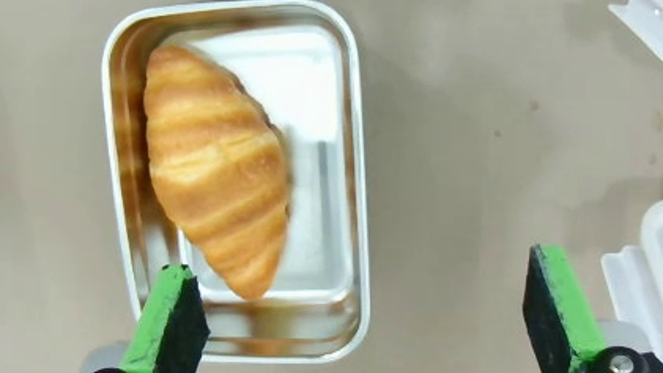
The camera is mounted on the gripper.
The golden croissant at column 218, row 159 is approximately 7 centimetres in width.
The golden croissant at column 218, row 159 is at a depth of 28 centimetres.
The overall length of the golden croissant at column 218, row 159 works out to 12 centimetres.
